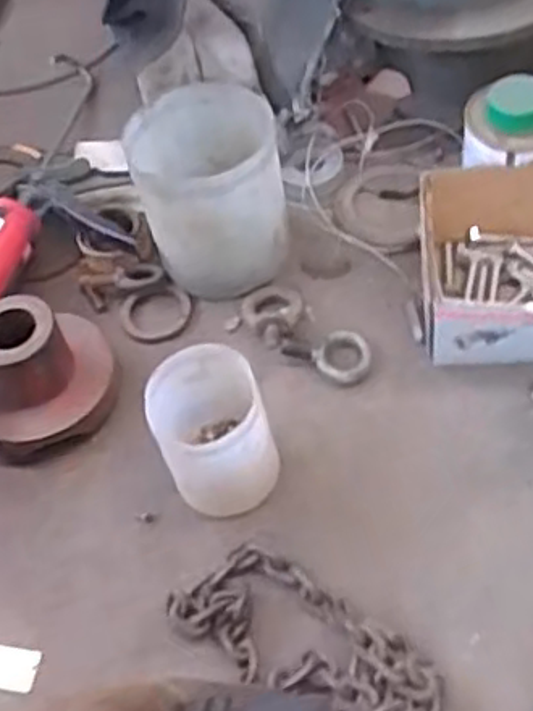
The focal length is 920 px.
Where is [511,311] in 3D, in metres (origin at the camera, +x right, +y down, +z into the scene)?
(0.174, -0.031, 0.646)

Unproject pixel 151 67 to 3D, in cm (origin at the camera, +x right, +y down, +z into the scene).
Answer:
(-11.3, -28.3, 90.4)

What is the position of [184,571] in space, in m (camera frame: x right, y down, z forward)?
(-0.056, 0.149, 0.641)

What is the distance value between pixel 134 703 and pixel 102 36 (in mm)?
843

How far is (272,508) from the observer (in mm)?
670

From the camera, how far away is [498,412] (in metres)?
0.681

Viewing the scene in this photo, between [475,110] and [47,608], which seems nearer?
[47,608]

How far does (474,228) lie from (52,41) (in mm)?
562

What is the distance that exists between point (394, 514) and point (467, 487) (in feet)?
0.181

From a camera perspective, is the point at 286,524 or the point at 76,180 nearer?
the point at 286,524

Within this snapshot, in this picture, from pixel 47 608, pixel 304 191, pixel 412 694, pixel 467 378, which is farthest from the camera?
pixel 304 191

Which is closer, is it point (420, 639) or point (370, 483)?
point (420, 639)

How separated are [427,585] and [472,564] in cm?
3.3

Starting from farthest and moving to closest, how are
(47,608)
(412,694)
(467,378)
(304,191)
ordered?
1. (304,191)
2. (467,378)
3. (47,608)
4. (412,694)

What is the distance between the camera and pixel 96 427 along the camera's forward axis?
71.1 cm

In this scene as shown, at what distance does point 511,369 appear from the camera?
70.1 cm

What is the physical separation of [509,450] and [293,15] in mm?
438

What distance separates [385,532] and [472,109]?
0.345 m

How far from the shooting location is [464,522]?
0.630m

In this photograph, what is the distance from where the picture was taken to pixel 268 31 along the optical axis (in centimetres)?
84.7

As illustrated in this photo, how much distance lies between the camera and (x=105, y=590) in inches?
25.39

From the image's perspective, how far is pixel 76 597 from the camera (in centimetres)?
64.4

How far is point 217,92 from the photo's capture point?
30.13 inches
